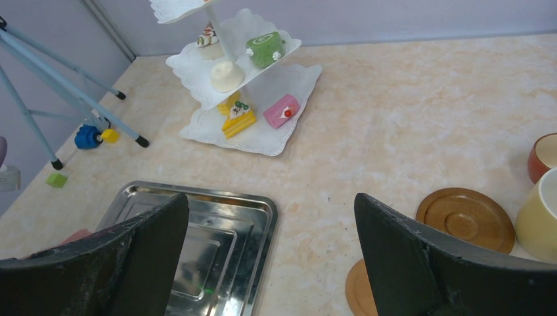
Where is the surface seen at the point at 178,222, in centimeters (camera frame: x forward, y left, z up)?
(13.0, 4.6, -2.9)

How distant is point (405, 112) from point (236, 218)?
350 millimetres

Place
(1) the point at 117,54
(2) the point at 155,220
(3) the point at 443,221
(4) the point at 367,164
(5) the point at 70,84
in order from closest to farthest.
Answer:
(2) the point at 155,220 → (3) the point at 443,221 → (4) the point at 367,164 → (5) the point at 70,84 → (1) the point at 117,54

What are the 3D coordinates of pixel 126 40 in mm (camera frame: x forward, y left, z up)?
(916, 496, 388)

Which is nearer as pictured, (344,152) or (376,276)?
(376,276)

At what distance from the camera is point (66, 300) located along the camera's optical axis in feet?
0.201

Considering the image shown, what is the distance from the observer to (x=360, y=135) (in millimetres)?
503

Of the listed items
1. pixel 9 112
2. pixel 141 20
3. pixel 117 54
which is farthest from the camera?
pixel 117 54

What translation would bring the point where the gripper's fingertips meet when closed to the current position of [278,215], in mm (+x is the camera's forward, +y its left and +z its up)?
(306, -4, -68)

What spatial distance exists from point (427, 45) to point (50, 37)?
3.076ft

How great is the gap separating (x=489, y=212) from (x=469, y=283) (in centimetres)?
38.7

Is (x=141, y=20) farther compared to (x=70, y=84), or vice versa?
(x=141, y=20)

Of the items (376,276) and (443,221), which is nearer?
(376,276)

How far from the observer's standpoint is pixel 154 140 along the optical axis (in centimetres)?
65.3

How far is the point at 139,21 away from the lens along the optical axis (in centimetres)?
83.7

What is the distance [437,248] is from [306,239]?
35.6cm

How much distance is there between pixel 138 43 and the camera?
2.995ft

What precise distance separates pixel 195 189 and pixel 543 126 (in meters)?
0.573

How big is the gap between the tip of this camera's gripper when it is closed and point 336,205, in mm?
308

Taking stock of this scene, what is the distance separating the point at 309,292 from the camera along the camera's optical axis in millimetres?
378

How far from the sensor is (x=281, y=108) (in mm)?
542

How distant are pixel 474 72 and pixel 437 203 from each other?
0.938 ft

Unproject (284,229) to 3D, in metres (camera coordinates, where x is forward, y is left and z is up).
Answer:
(0.440, -0.009, -0.107)

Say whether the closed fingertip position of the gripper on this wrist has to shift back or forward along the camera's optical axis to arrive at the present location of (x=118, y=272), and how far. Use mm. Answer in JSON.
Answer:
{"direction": "back", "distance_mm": 68}

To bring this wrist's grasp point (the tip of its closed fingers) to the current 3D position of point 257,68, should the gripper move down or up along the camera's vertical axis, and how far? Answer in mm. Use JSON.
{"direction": "up", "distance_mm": 173}

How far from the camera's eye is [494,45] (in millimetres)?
539

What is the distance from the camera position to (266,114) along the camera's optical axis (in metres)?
0.553
